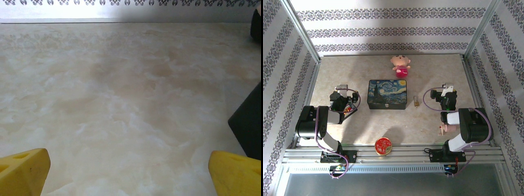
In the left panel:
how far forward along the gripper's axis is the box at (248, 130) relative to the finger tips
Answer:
0.067 m.
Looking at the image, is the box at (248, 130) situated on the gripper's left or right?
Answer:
Right.
